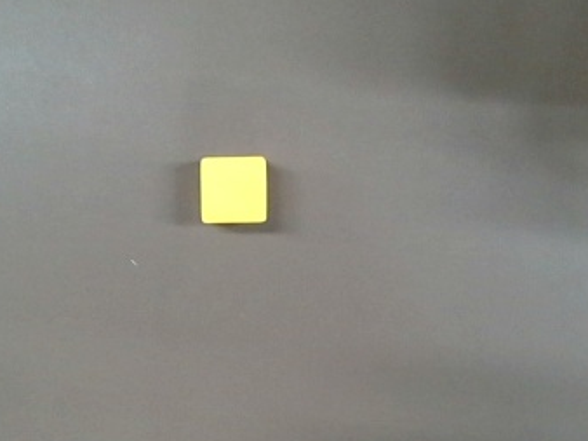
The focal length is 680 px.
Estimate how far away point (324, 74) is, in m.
0.545
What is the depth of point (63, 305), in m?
0.576
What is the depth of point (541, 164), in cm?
54.8
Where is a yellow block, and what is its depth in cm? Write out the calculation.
Location: (235, 182)
Opposite edges: (200, 190), (267, 190)
Size in pixels = 267 - 200 = 67 px
Actual size: about 5.0 cm
Depth = focal length * actual size / size in pixels = 680 * 5.0 / 67 = 50.7 cm
